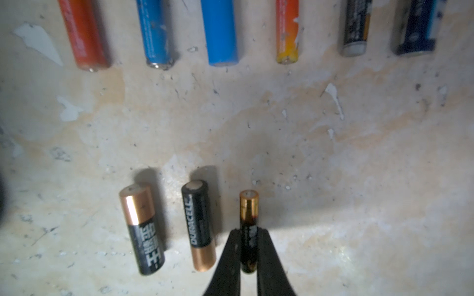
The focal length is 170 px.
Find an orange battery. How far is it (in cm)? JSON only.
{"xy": [76, 9], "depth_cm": 6.5}
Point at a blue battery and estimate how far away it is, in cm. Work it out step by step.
Pixel: (218, 32)
Edges: (205, 33), (235, 30)
Size in the image = sqrt((235 - 205)**2 + (33 - 30)**2) = 30 px
Real size ~ 1.3 cm
Distance = focal length * real size / size in the image = 170 * 1.3 / 30 = 7.4 cm
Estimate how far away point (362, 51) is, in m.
0.08
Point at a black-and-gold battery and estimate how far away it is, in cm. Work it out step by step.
Pixel: (135, 194)
Edges: (133, 184), (154, 272)
Size in the image = sqrt((154 - 133)**2 + (272 - 184)**2) = 90 px
Real size ~ 4.8 cm
Distance = focal length * real size / size in the image = 170 * 4.8 / 90 = 9.1 cm
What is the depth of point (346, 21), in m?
0.08
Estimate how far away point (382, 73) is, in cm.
8.9
